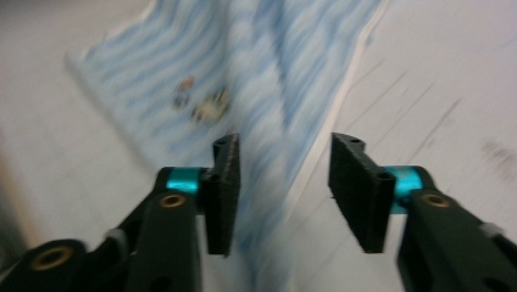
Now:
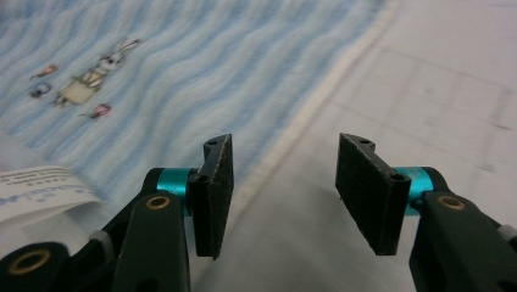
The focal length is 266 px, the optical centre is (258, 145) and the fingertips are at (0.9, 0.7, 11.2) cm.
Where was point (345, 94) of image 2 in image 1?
[346, 99]
